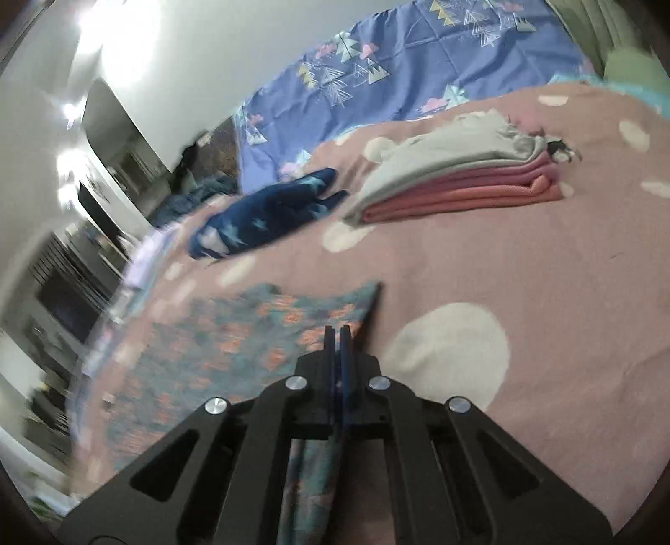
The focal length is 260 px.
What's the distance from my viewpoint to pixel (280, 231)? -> ~15.0 in
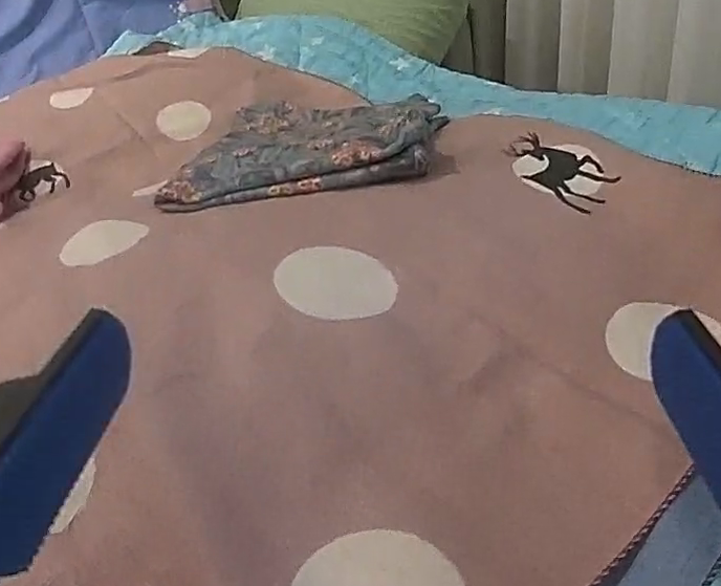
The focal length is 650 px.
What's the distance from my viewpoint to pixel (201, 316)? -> ~13.6 in
